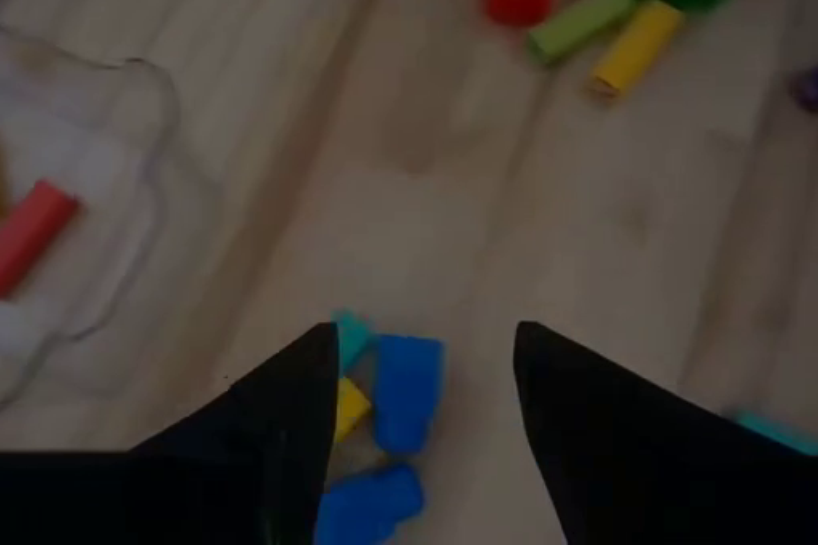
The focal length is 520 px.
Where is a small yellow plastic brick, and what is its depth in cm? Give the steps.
Location: (647, 34)
Opposite edges: (602, 96), (667, 5)
Span in pixels = sqrt((667 - 602)^2 + (96 - 5)^2) = 112 px
True span: about 7.2 cm
Distance = focal length * true span / span in pixels = 520 * 7.2 / 112 = 33.4 cm
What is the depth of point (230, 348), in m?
0.303
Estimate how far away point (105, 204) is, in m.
0.326
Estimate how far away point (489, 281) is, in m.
0.310
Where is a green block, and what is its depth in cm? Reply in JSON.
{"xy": [558, 37], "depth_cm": 33.4}
